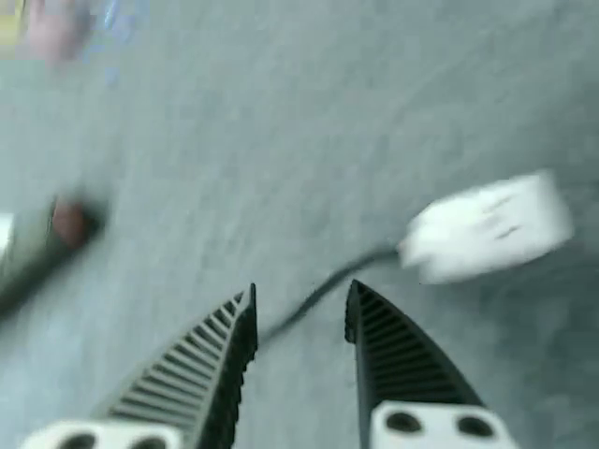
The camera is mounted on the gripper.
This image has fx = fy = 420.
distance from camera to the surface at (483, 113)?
20.1 cm.

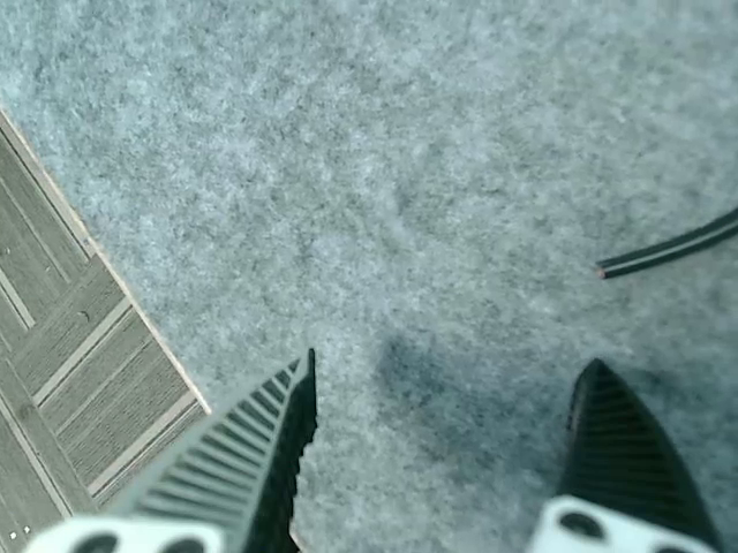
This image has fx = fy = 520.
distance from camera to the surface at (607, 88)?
12.8 cm.

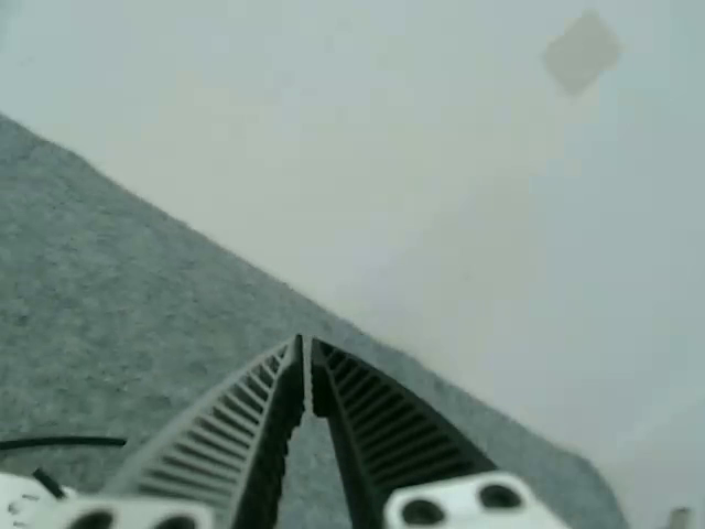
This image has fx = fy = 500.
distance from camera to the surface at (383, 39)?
39.6 cm.

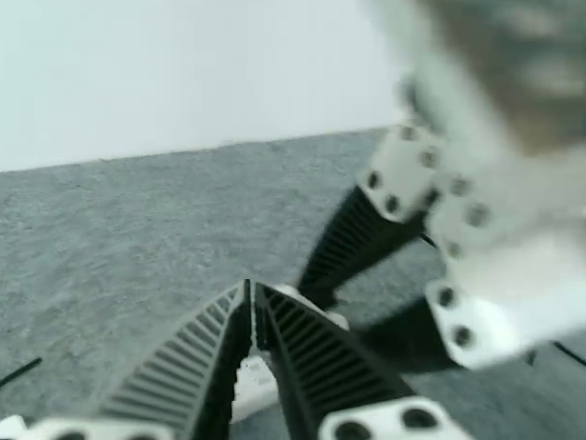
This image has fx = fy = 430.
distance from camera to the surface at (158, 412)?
7.3 cm.

